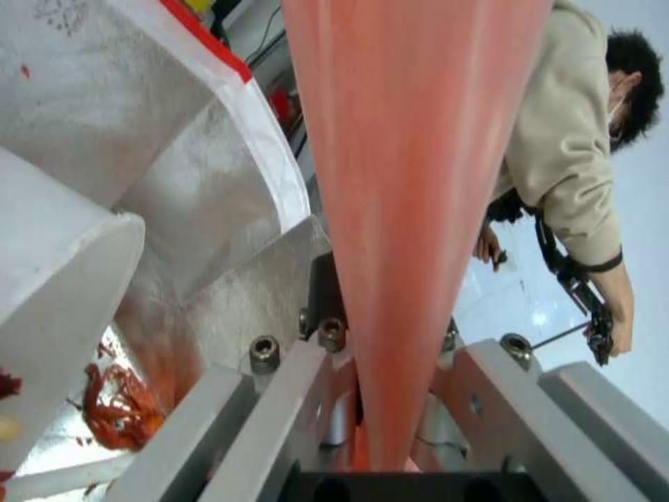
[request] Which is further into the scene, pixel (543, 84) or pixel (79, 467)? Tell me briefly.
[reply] Pixel (543, 84), it's more distant.
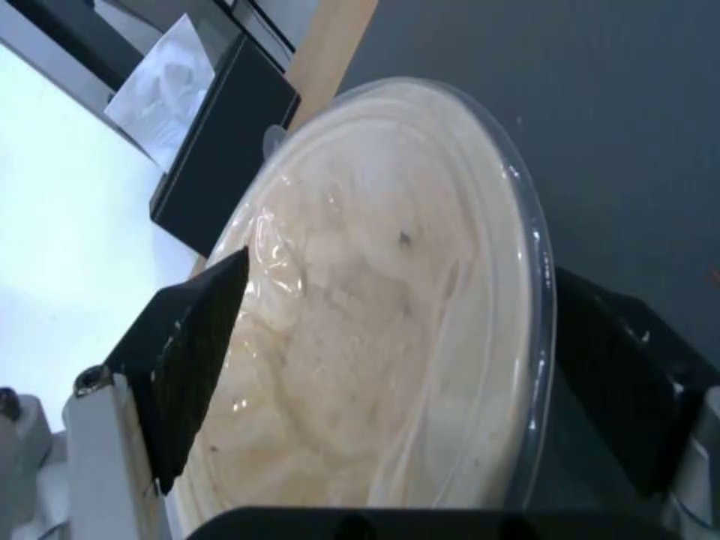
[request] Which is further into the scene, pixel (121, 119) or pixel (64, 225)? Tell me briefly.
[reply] Pixel (64, 225), it's more distant.
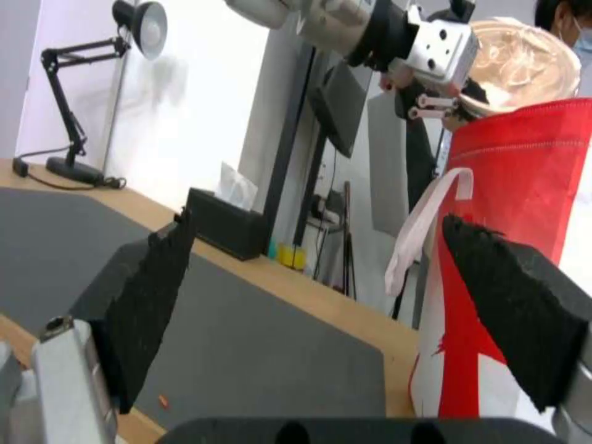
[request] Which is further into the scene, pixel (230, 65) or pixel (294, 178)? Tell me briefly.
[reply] Pixel (294, 178), it's more distant.
